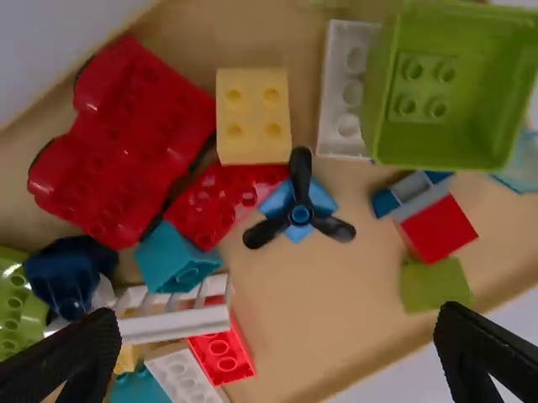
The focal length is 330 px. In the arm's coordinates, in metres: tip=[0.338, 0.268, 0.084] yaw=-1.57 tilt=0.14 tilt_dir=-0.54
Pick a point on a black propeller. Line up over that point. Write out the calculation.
Black propeller: at (300, 211)
Spot straight below the gripper: (266, 218)
Gap right in the image ≈ 0.018 m
Gap up in the image ≈ 0.004 m
Image right, in the arm's axes = (cos(yaw), sin(yaw)) = (cos(-1.57), sin(-1.57)) = (0.001, -1.000)
Image up, in the arm's axes = (-sin(yaw), cos(yaw)) = (1.000, 0.001)
Move = gap right × image right + gap up × image up = 0.018 × (0.001, -1.000) + 0.004 × (1.000, 0.001) = (0.004, -0.018) m
Goal = tip + move = (0.338, 0.268) + (0.004, -0.018) = (0.342, 0.250) m
Distance to move = √(0.004² + (-0.018)²) = 0.018 m
Lined up before the move (within 0.02 m)? 0.018 < 0.02, so yes
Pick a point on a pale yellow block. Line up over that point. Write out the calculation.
Pale yellow block: at (253, 116)
Spot straight below the gripper: (266, 218)
Gap right in the image ≈ -0.005 m
Gap up in the image ≈ 0.053 m
Image right, in the arm's axes = (cos(yaw), sin(yaw)) = (cos(-1.57), sin(-1.57)) = (0.001, -1.000)
Image up, in the arm's axes = (-sin(yaw), cos(yaw)) = (1.000, 0.001)
Move = gap right × image right + gap up × image up = -0.005 × (0.001, -1.000) + 0.053 × (1.000, 0.001) = (0.053, 0.005) m
Goal = tip + move = (0.338, 0.268) + (0.053, 0.005) = (0.391, 0.273) m
Distance to move = √(0.053² + 0.005²) = 0.053 m
Lined up before the move (within 0.02 m)? 0.053 ≥ 0.02, so no
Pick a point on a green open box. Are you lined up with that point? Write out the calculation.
Green open box: at (513, 93)
Spot straight below the gripper: (266, 218)
Gap right in the image ≈ 0.105 m
Gap up in the image ≈ 0.062 m
Image right, in the arm's axes = (cos(yaw), sin(yaw)) = (cos(-1.57), sin(-1.57)) = (0.001, -1.000)
Image up, in the arm's axes = (-sin(yaw), cos(yaw)) = (1.000, 0.001)
Move = gap right × image right + gap up × image up = 0.105 × (0.001, -1.000) + 0.062 × (1.000, 0.001) = (0.062, -0.105) m
Goal = tip + move = (0.338, 0.268) + (0.062, -0.105) = (0.400, 0.163) m
Distance to move = √(0.062² + (-0.105)²) = 0.122 m
Lined up (within 0.02 m)? 0.122 ≥ 0.02, so no
